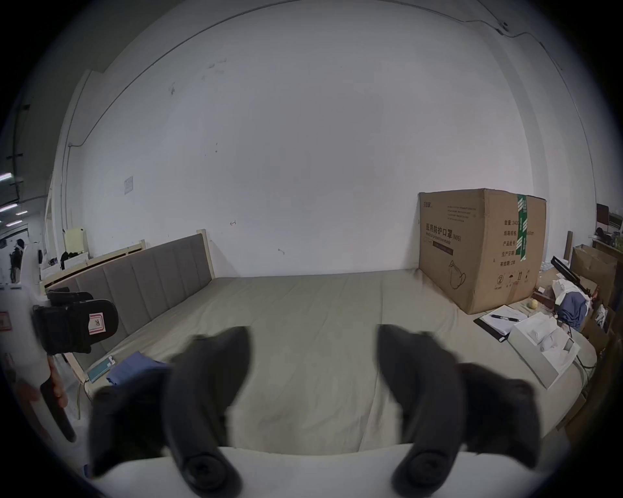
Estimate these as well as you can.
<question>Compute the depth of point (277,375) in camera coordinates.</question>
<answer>about 43.3cm</answer>
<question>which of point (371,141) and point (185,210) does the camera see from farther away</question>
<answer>point (185,210)</answer>
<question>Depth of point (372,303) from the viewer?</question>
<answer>about 76.4cm</answer>
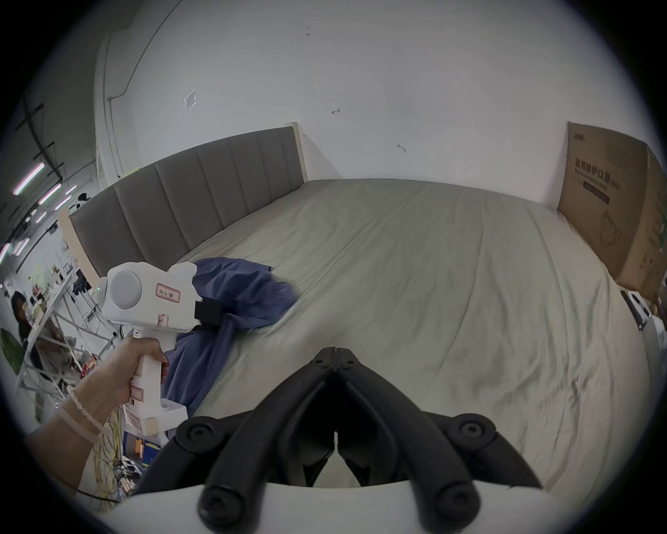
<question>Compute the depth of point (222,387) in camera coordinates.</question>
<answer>about 21.4cm</answer>
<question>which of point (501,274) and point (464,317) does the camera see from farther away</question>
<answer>point (501,274)</answer>
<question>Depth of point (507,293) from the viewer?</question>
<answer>about 26.4cm</answer>
